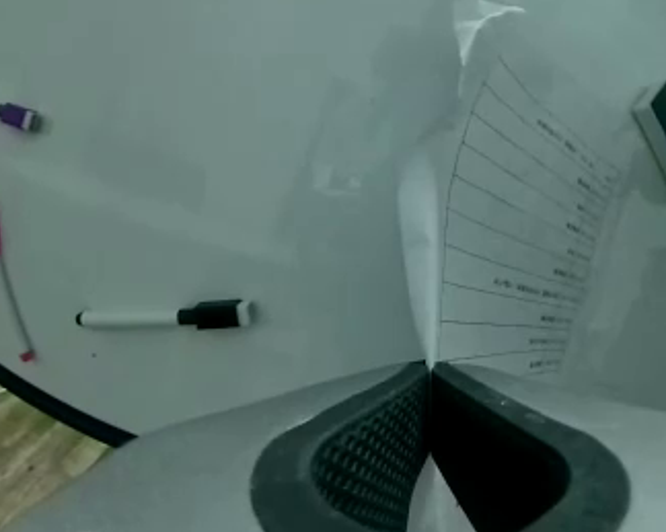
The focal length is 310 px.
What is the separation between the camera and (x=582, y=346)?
20.0 centimetres

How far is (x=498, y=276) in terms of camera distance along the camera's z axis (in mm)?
185

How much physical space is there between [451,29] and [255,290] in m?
0.209

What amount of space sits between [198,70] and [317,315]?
16.7 cm

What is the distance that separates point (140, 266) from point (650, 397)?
1.565ft

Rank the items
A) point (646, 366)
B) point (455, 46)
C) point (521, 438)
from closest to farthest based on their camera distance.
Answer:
1. point (521, 438)
2. point (455, 46)
3. point (646, 366)

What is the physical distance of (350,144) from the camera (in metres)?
0.175

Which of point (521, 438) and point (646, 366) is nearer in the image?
point (521, 438)

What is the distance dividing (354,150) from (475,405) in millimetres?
148

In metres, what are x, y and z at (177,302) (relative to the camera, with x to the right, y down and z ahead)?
(-0.095, 0.024, 0.193)

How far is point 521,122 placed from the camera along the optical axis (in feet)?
0.534

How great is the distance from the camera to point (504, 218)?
0.176m

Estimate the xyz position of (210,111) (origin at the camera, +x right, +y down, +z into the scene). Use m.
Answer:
(-0.077, -0.088, 0.175)

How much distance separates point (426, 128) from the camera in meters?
0.171

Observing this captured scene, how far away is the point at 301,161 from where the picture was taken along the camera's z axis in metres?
0.177

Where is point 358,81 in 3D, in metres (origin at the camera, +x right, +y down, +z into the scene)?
(0.011, -0.111, 0.168)

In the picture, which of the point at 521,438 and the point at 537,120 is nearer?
the point at 521,438

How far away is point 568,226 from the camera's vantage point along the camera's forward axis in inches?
7.12

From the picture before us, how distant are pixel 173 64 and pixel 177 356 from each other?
0.590 feet

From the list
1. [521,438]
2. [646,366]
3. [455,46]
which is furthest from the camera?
[646,366]

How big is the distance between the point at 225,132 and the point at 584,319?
0.293 meters

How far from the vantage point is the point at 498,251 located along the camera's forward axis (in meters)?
0.182
